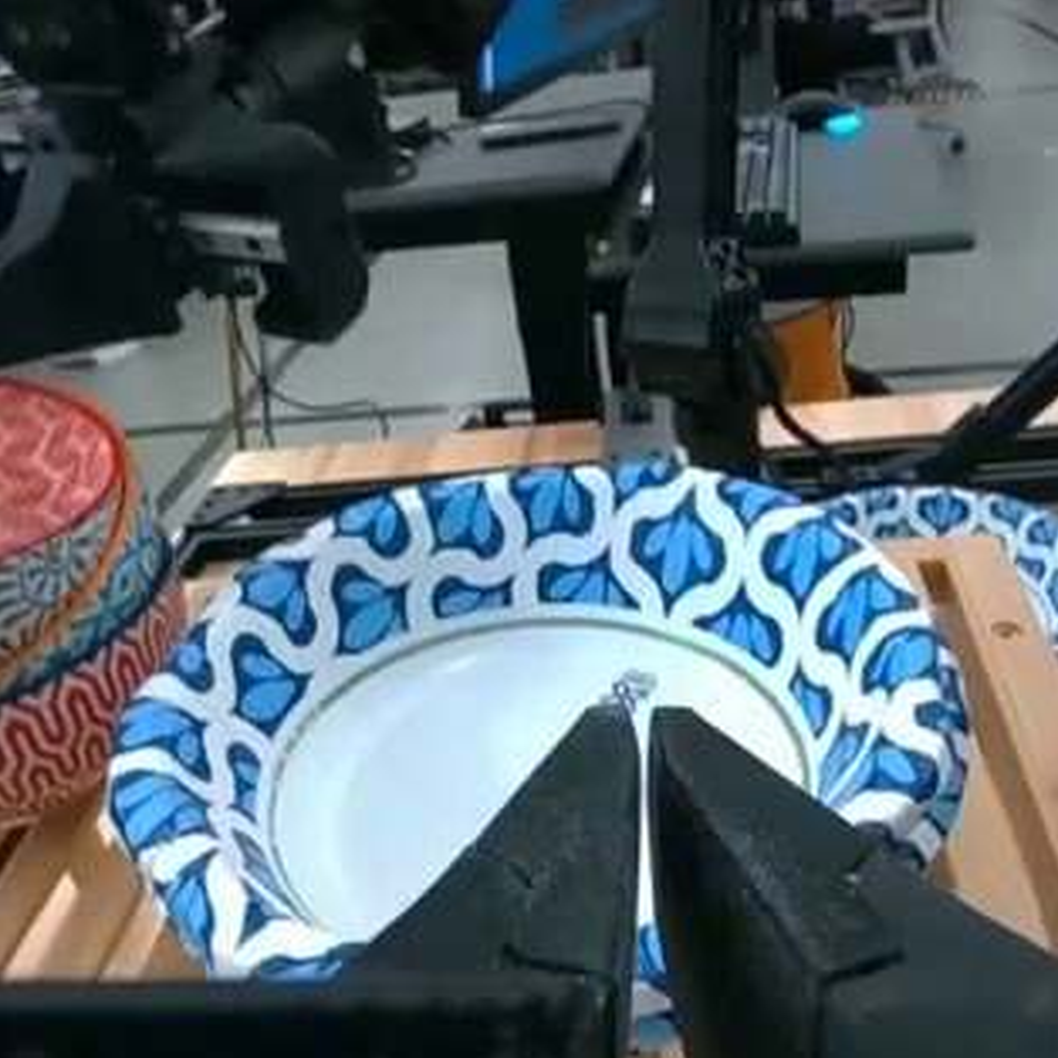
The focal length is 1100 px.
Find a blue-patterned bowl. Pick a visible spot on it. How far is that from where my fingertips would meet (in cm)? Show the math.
Where the fingertips would meet: pixel (641, 753), depth: about 11.0 cm
Blue-patterned bowl: pixel (498, 599), depth: about 31.7 cm
Forward = object depth - fingertip depth = 31.7 - 11.0 = 20.7 cm
Right of the fingertips: about -2.2 cm
Down from the fingertips: about -0.8 cm
Total distance = sqrt(forward^2 + right^2 + down^2) = sqrt(20.7^2 + (-2.2)^2 + (-0.8)^2) = 20.8 cm
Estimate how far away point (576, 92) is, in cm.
136.6
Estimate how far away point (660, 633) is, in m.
0.303
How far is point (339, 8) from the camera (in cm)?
37.5
